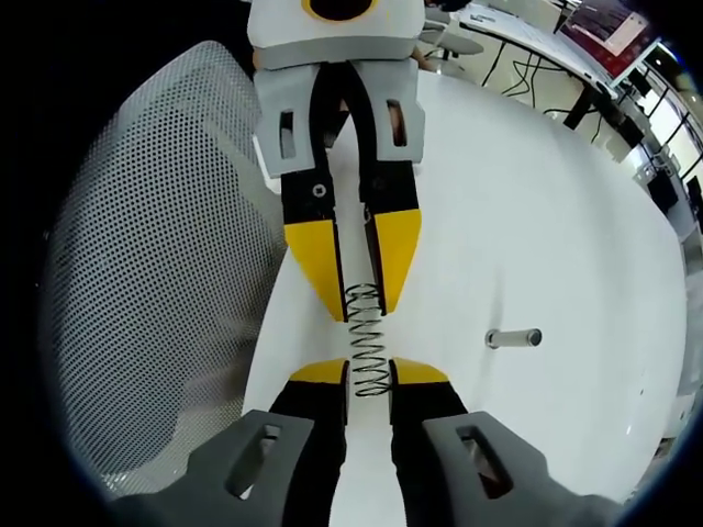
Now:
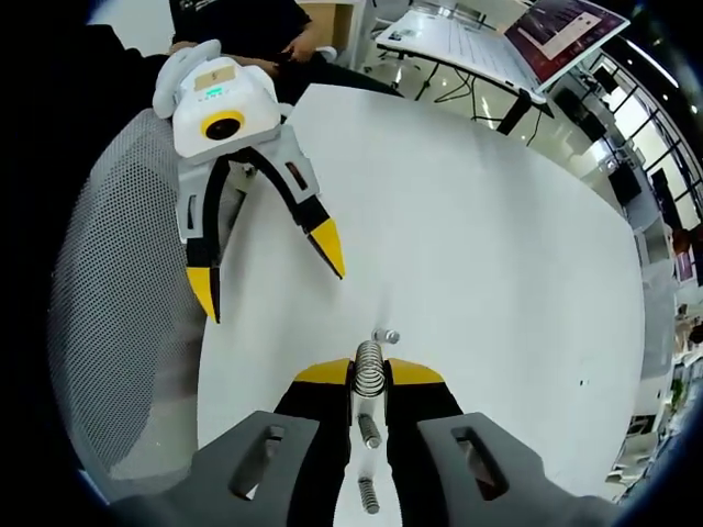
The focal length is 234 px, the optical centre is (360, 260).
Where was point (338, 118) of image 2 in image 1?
[420, 96]
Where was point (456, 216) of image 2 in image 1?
[552, 207]
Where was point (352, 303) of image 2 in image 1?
[465, 298]
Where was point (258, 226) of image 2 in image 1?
[343, 199]
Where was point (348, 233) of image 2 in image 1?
[456, 214]
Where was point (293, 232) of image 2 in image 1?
hidden
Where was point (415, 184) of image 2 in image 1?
[512, 169]
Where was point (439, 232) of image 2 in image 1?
[542, 221]
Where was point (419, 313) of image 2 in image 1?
[531, 310]
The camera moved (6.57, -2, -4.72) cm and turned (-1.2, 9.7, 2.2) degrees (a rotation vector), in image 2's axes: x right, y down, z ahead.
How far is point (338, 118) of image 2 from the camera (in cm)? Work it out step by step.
Match in image 1: (420, 96)
Lens distortion: too large to triangulate
Estimated depth ≈ 32.5 cm
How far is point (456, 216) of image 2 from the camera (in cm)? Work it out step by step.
Match in image 1: (552, 207)
Lens distortion: too large to triangulate
Estimated depth ≈ 29.0 cm
